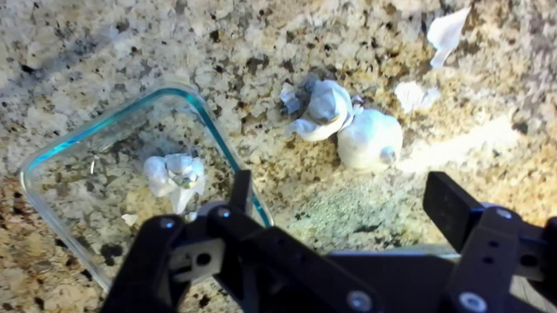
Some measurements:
**Question:** Which way in the image, up or down, should the robot move the square bowl seen at (84, 181) to put it at the large white garlic bulb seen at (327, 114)?
**Answer:** up

**Question:** Hey, quick question: would the large white garlic bulb be narrow enough for the gripper if the fingers open to 0.022 m? (Y/N)
**Answer:** N

**Question:** quick one: does the large white garlic bulb move right or left to get to the square bowl seen at (84, 181)?
**Answer:** left

